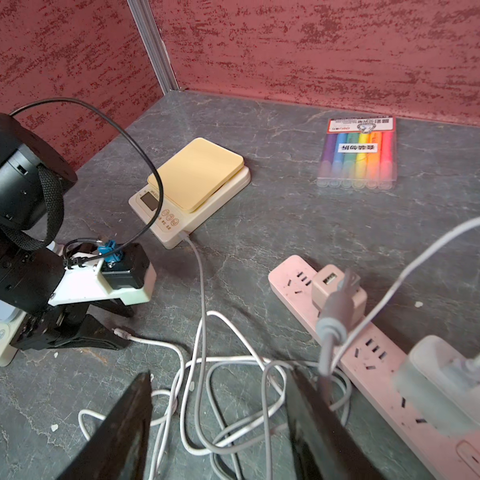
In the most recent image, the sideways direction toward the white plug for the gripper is right.
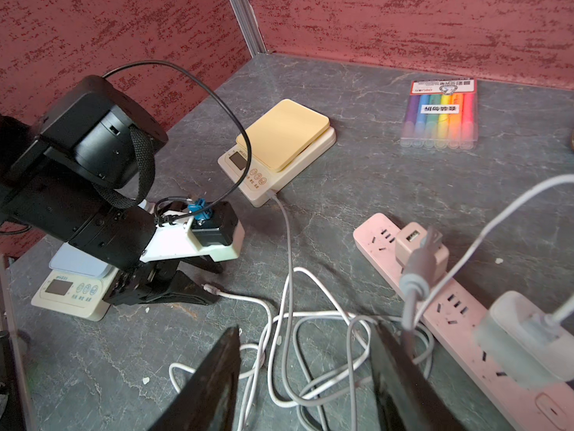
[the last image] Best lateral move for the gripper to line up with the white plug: right.
